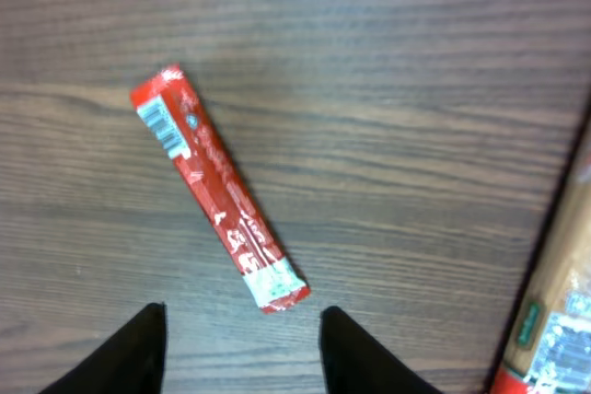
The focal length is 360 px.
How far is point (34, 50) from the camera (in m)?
0.197
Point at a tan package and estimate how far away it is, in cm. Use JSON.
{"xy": [552, 350], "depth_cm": 19.9}
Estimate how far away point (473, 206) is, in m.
0.205
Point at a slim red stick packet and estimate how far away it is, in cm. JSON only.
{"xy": [165, 99], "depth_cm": 18.8}
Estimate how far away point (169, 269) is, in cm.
22.8
